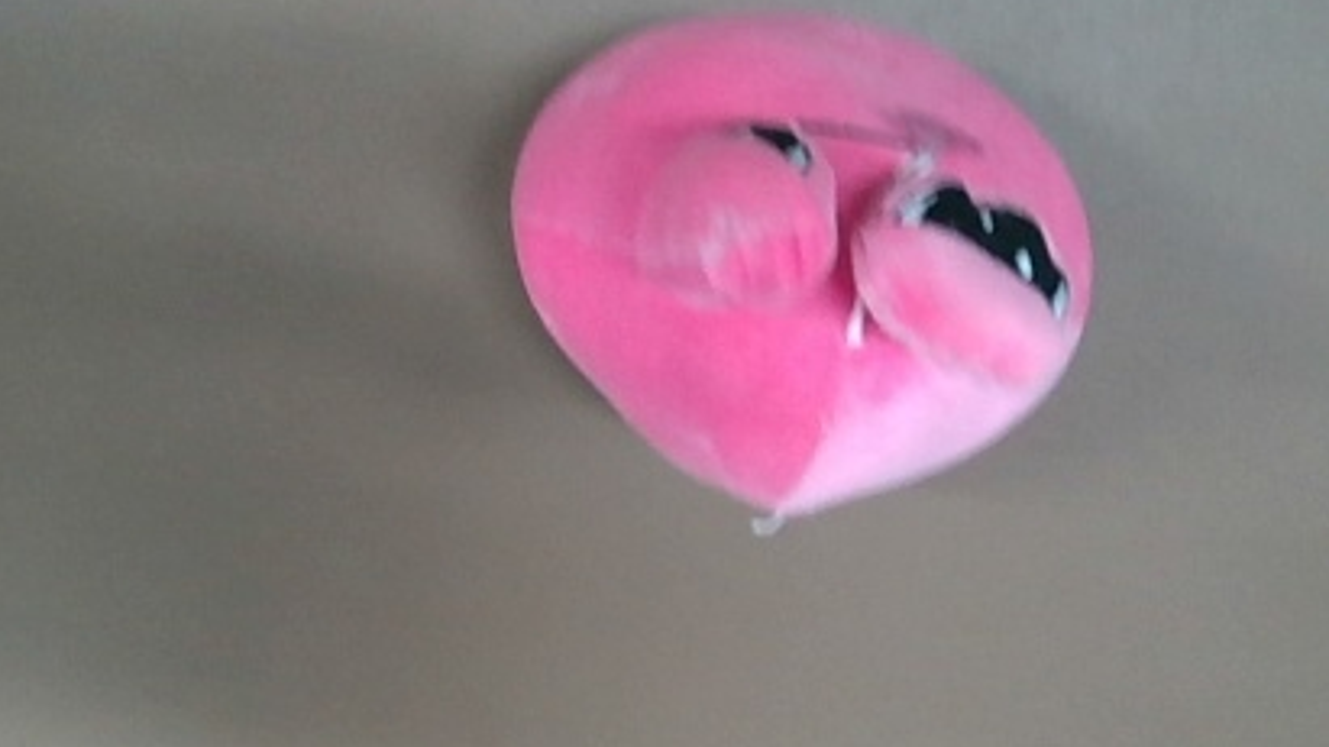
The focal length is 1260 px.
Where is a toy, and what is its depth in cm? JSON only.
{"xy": [810, 250], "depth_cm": 29.1}
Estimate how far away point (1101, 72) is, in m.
0.451
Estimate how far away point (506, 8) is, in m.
0.457
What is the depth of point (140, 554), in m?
0.527
